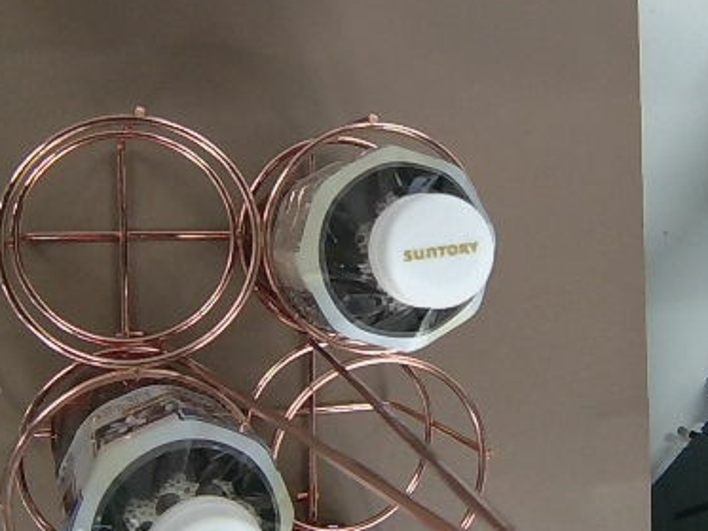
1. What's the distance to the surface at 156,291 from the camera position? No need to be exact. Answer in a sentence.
The distance between the lens and the surface at 156,291 is 419 mm.
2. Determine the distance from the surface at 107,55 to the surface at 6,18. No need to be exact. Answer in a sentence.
In the real scene, the surface at 107,55 and the surface at 6,18 are separated by 44 mm, point to point.
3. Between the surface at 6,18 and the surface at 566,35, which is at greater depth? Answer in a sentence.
Comparing the surface at 566,35 and the surface at 6,18, the more distant object is the surface at 566,35.
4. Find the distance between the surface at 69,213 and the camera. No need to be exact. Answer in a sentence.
The range from the camera to the surface at 69,213 is 407 mm.
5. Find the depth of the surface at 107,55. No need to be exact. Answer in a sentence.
The distance from the camera to the surface at 107,55 is 408 mm.
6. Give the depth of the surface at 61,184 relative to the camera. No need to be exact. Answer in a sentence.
The distance from the camera to the surface at 61,184 comes out to 405 mm.
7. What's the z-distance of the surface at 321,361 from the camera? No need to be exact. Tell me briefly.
The scene depth at the surface at 321,361 is 444 mm.
